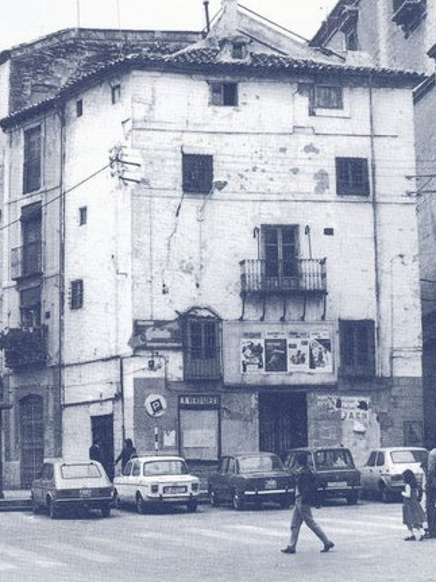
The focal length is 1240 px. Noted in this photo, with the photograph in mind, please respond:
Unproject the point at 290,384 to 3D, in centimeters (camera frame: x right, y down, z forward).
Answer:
(222, 283, 3798)

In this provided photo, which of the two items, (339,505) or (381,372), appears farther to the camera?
(381,372)

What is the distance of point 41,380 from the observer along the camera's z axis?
4178 cm

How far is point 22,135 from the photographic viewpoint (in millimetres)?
44355

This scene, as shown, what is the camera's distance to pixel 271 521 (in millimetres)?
25025

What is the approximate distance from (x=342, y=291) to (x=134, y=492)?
12.0 m

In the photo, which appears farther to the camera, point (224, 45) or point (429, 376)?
point (429, 376)

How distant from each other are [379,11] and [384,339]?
23.3 m

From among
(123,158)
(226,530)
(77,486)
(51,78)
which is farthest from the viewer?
(51,78)

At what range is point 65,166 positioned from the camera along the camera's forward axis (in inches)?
1645

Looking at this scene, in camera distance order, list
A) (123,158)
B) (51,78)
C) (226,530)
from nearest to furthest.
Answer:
(226,530), (123,158), (51,78)

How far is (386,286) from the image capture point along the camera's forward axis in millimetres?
39145

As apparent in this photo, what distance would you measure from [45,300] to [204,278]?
22.7 feet

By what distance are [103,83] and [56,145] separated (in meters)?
3.83

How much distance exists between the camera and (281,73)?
3914cm

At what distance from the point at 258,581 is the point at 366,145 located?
25.5 m

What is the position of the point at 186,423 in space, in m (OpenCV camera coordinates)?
(-0.92, 3.92, 37.06)

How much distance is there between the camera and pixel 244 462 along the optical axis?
96.0 ft

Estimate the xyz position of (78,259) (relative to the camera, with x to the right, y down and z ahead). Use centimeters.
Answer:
(-452, -101, 4040)

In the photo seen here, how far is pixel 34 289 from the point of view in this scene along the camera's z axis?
42769 millimetres

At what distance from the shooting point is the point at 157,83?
38.4m

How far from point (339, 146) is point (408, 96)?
122 inches

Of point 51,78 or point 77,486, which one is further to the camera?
point 51,78
